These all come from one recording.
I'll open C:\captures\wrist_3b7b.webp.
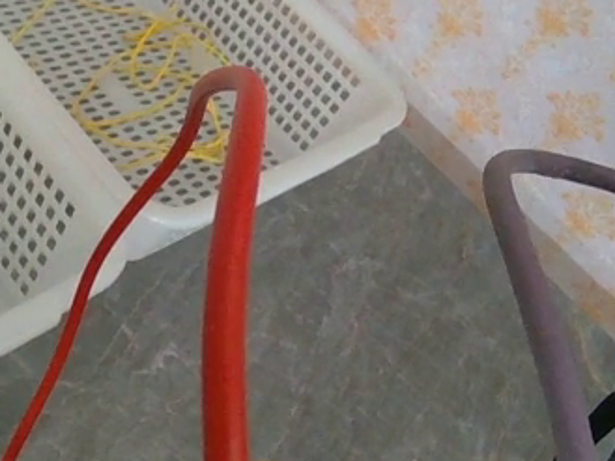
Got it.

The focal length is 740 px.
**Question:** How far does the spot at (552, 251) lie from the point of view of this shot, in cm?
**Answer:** 73 cm

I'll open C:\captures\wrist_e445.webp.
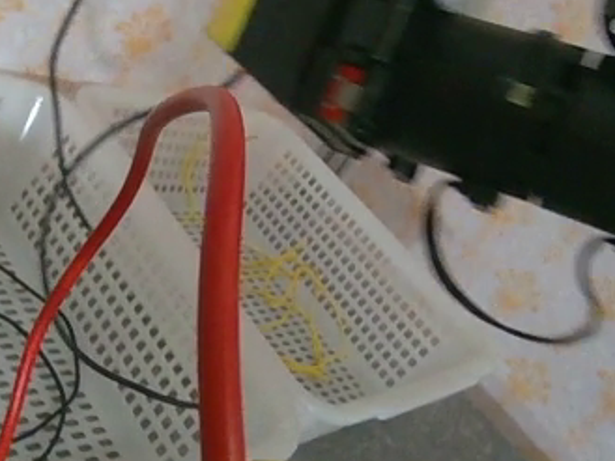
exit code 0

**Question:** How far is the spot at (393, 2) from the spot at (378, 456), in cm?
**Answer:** 45 cm

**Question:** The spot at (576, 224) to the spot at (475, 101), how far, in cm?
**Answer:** 56 cm

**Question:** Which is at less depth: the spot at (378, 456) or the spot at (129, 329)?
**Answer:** the spot at (129, 329)

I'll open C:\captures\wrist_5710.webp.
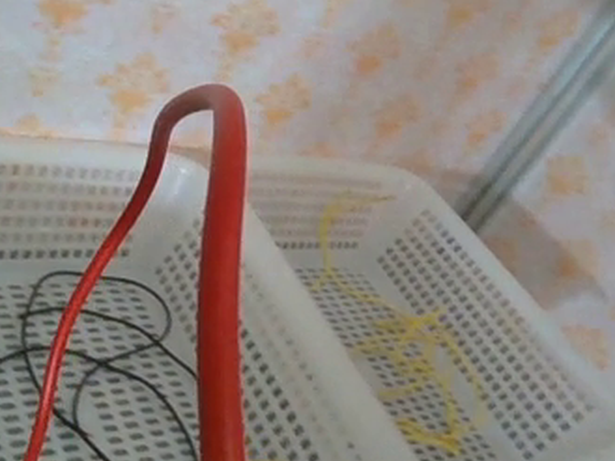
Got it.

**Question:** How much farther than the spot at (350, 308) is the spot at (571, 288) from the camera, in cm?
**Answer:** 12 cm

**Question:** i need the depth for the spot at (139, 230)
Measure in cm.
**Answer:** 59 cm

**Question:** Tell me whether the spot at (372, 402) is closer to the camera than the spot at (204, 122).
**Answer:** yes

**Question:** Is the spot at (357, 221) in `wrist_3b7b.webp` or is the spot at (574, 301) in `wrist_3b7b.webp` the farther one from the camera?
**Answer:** the spot at (574, 301) in `wrist_3b7b.webp`

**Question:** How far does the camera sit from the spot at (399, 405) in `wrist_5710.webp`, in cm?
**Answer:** 64 cm

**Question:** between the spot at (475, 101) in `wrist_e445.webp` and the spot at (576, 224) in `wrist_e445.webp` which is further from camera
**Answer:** the spot at (576, 224) in `wrist_e445.webp`

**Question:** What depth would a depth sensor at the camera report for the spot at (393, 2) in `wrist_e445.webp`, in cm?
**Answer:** 24 cm

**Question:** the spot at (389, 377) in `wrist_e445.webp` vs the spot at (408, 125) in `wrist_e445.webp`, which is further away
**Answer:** the spot at (389, 377) in `wrist_e445.webp`

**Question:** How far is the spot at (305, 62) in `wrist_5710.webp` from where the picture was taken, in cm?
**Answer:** 61 cm

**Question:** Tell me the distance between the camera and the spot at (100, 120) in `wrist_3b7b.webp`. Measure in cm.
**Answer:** 55 cm

